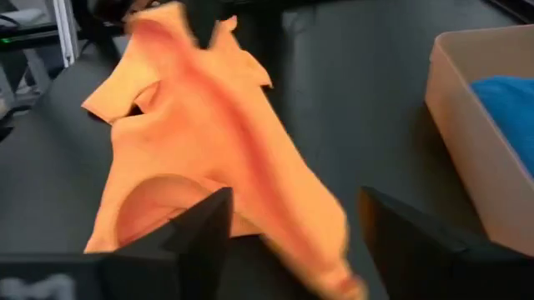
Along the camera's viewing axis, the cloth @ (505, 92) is 23.2 cm out.
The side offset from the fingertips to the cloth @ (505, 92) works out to 19.6 cm right.
